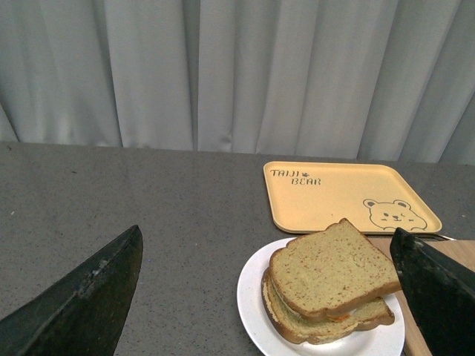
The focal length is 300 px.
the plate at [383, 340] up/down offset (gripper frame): Down 253 millimetres.
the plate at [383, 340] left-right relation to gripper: Right.
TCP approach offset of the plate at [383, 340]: 117 millimetres.
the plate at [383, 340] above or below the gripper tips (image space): Below.
